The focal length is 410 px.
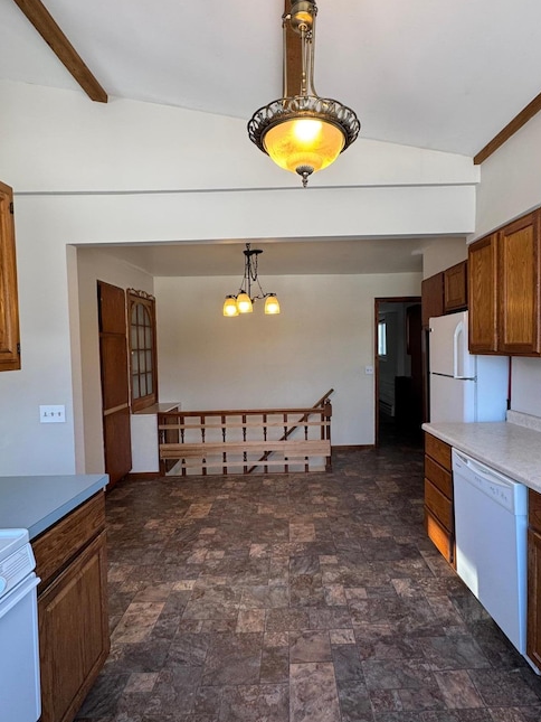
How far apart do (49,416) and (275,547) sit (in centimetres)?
180

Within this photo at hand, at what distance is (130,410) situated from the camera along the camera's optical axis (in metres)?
4.79

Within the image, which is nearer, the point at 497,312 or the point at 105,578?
the point at 105,578

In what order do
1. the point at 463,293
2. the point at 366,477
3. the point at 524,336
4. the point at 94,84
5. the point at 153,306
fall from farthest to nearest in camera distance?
the point at 153,306 → the point at 366,477 → the point at 463,293 → the point at 94,84 → the point at 524,336

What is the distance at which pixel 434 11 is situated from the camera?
1.62 m

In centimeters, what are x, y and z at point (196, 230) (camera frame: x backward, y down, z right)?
(-283, -89, -50)

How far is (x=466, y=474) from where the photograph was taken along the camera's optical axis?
7.05 ft

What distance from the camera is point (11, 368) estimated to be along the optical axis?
1.86m

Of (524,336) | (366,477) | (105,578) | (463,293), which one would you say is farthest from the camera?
(366,477)

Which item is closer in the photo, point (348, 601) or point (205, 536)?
point (348, 601)

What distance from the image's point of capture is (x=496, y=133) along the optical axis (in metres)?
2.33

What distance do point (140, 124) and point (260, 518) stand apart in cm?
307

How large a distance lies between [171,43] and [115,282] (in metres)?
2.87

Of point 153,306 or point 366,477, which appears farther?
point 153,306

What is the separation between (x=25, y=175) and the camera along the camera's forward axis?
9.07ft

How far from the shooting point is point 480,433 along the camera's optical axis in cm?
245

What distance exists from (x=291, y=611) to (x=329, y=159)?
221cm

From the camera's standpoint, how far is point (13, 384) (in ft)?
9.28

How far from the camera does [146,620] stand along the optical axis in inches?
86.6

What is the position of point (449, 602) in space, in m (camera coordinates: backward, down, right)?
(-2.20, 1.34, 1.00)

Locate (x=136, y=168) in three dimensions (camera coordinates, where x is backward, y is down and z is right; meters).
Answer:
(-2.76, -1.26, -0.87)

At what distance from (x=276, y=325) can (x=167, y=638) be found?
426 centimetres

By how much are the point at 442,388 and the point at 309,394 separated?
9.03ft
